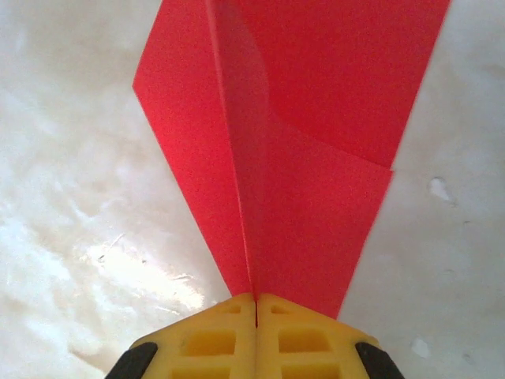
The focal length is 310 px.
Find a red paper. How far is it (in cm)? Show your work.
Position in the image: (276, 102)
Edge pixels: (135, 80), (390, 163)
Apparent span = √((390 − 135)² + (163 − 80)²) = 268 px
Real span ≈ 9.7 cm
Depth = focal length × real span / apparent span = 310 × 9.7 / 268 = 11.2 cm
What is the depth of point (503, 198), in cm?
10.4
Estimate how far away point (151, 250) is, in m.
0.115
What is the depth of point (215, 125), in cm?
11.3
